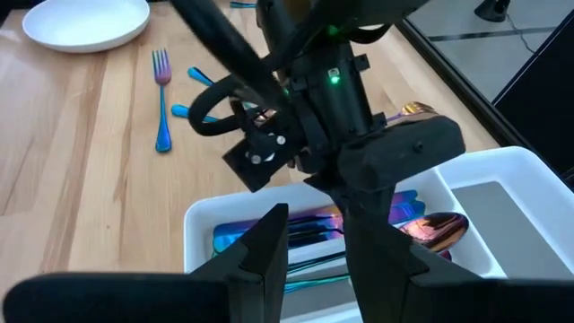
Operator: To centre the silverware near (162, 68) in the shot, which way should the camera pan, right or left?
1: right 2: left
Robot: 2
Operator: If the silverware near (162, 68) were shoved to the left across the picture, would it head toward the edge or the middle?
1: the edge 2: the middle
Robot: 1
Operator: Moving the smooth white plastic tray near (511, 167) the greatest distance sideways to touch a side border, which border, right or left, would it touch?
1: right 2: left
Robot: 2
